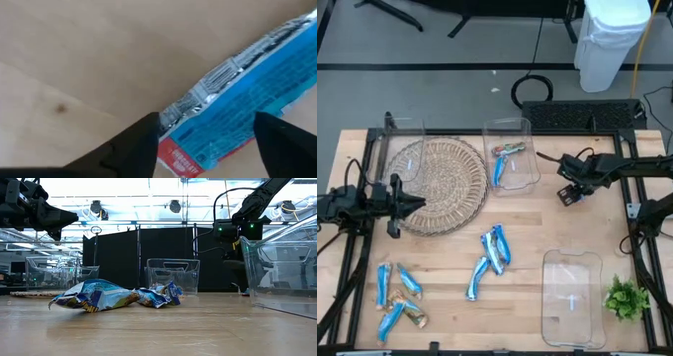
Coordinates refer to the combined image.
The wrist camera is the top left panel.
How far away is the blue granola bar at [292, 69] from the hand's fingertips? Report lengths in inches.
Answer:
1.7 in
